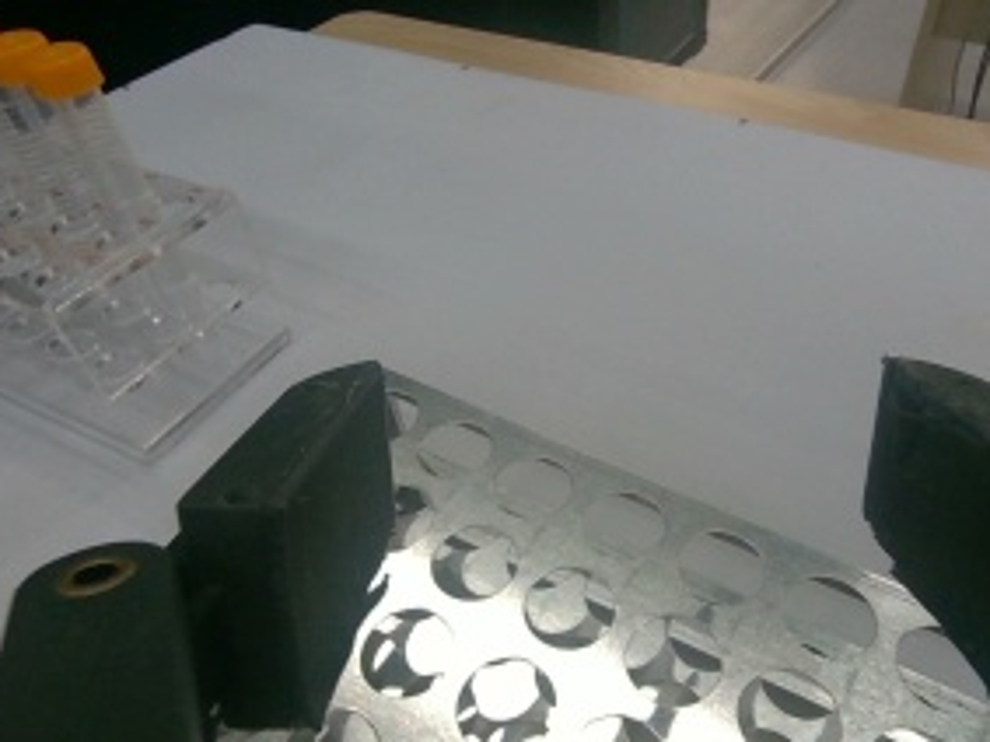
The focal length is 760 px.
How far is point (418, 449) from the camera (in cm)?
18.7
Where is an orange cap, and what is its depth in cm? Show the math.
Pixel: (64, 75)
Endpoints: (32, 87), (92, 57)
Apparent span = √((92 - 32)² + (87 - 57)²) = 67 px
True span ≈ 2.1 cm
Distance from the camera = focal length × true span / apparent span = 760 × 2.1 / 67 = 23.8 cm
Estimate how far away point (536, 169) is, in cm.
42.1
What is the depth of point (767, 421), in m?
0.287
